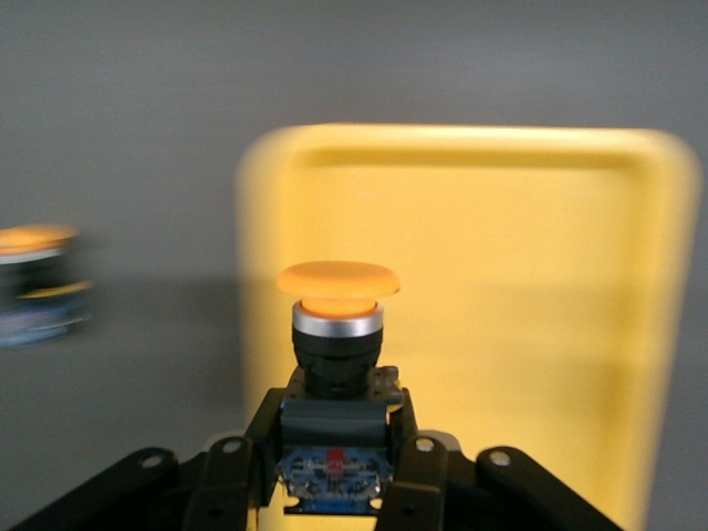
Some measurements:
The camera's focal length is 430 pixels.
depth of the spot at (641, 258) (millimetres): 280
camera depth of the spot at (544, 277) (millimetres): 303
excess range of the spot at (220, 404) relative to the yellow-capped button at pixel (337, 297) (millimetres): 202
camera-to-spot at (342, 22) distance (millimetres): 276
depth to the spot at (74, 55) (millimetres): 282
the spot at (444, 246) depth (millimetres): 300
